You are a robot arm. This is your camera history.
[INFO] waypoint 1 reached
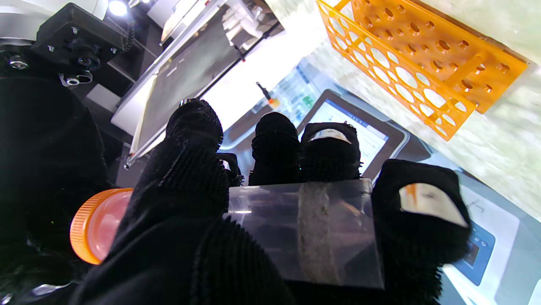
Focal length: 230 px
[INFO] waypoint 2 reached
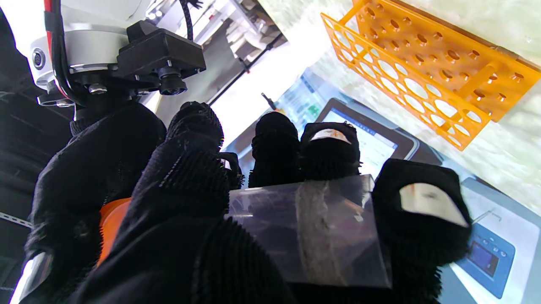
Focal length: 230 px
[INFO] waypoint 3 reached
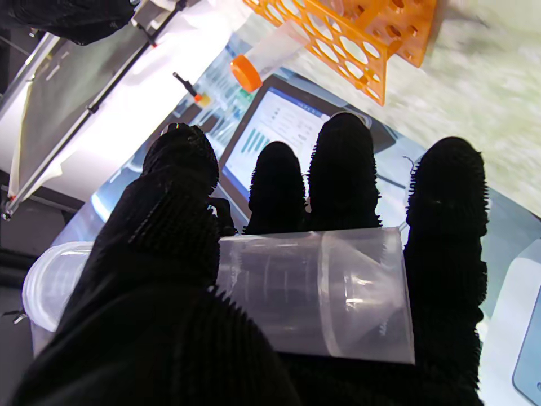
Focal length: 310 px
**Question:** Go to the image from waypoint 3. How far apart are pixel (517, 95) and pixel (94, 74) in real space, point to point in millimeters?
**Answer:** 1693 mm

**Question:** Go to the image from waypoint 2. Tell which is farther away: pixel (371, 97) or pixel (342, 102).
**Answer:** pixel (342, 102)

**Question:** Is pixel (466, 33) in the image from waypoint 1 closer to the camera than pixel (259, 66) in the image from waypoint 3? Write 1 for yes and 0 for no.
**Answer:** 1

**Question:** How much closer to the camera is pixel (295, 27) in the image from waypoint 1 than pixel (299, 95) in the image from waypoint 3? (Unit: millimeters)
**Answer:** 159 mm

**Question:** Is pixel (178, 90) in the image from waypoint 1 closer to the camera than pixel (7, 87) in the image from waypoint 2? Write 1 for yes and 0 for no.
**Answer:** 1

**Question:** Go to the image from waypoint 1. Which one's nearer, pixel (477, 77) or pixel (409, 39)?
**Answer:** pixel (477, 77)

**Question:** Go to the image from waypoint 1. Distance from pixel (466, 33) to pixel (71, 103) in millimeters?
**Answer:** 338 mm

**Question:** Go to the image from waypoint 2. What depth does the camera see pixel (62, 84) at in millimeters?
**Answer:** 136 mm

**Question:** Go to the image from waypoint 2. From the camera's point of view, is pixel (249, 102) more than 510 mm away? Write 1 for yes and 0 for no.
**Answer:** 1

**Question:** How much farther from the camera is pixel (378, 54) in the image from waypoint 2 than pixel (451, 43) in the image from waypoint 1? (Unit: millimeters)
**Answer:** 37 mm

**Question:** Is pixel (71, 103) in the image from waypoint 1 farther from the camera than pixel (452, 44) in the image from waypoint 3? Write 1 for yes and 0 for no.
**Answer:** 0

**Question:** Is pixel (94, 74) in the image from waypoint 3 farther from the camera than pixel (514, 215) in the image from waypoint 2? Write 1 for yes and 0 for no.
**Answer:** 1

